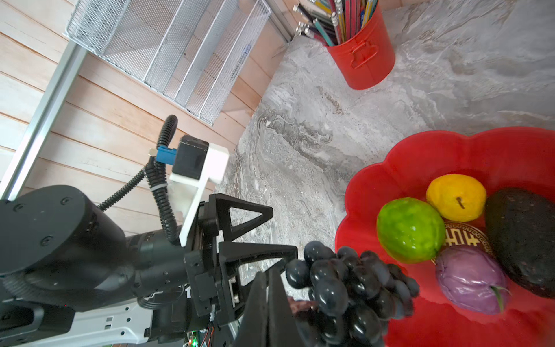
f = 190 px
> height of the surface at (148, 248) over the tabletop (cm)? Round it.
Approximately 27 centimeters.
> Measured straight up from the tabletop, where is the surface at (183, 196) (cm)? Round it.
Approximately 26 centimeters.
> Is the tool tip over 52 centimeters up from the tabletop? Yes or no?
No.
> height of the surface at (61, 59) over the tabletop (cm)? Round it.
Approximately 44 centimeters.
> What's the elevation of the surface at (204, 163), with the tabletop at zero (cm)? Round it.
Approximately 26 centimeters.
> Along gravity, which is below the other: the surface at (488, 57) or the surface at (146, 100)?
The surface at (488, 57).
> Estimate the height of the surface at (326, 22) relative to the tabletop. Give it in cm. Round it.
Approximately 15 centimeters.
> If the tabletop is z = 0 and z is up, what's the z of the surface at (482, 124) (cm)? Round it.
Approximately 0 centimeters.
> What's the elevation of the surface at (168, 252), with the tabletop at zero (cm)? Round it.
Approximately 25 centimeters.
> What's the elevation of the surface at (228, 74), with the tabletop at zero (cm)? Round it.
Approximately 15 centimeters.
